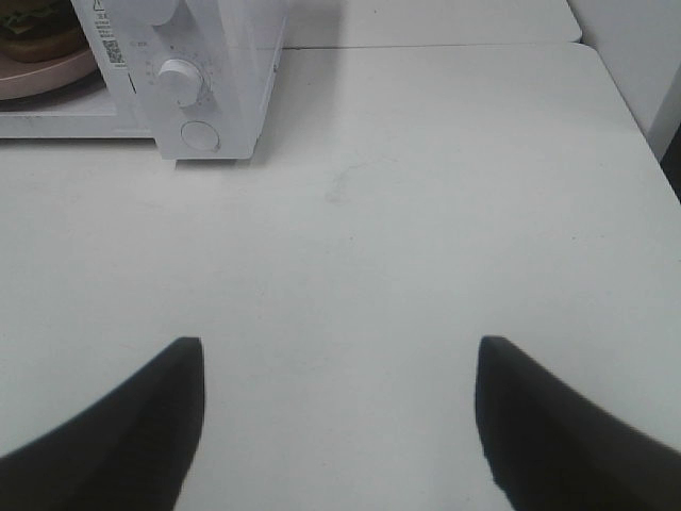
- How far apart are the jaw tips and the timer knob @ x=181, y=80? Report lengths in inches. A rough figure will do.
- 15 inches
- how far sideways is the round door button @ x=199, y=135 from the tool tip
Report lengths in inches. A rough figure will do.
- left 5 inches
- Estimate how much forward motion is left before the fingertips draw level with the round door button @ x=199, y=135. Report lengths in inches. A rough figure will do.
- 16 inches
